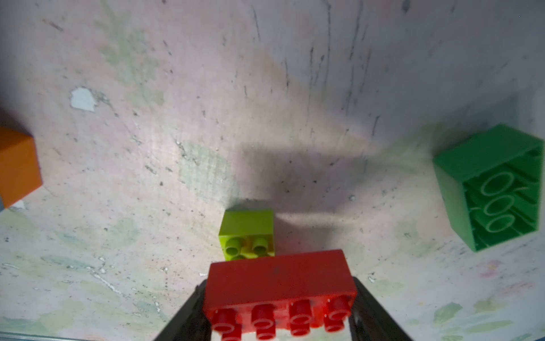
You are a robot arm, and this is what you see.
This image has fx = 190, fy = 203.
How far in front of the tool tip does the green brick at column 486, row 182 sit along the gripper's pointing direction, ignoring sideways offset? (Unit: cm) Format: JSON Answer: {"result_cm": 1.8}
What's the forward offset of the lime brick at column 246, row 228 from the fingertips along the tool axis? (Unit: cm) Format: JSON Answer: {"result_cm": 2.6}
Report fingertip-to-red brick at column 280, row 283 range. (Unit: cm) Format: JSON Answer: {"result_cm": 2.0}
Am I supposed to move up or down in my camera frame to point at the green brick at column 486, row 182? Format: JSON Answer: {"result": "up"}
